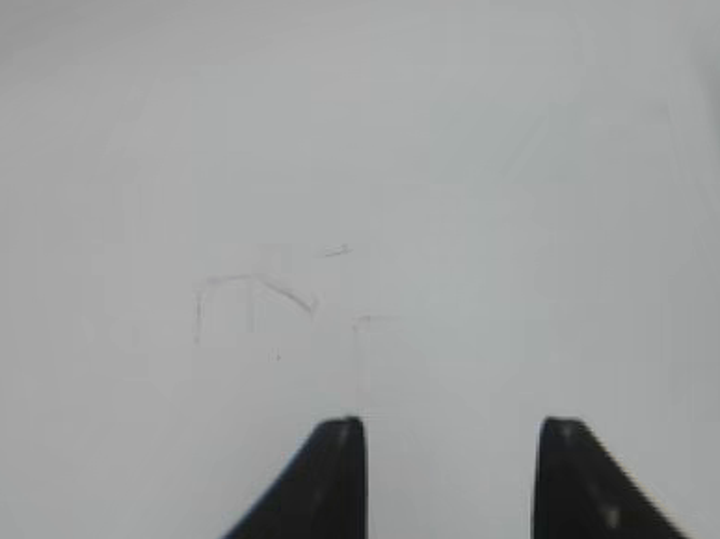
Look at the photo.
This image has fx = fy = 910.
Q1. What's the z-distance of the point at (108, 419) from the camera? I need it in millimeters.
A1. Around 376 mm.

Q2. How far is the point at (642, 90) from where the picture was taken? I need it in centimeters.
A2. Somewhere near 47.5 cm.

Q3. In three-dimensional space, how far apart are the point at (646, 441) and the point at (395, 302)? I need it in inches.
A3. approx 4.7 in

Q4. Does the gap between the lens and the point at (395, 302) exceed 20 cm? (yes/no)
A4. yes

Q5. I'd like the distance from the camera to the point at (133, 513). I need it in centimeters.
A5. 34.7 cm, roughly.

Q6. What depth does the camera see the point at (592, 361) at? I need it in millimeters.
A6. Maybe 368 mm.

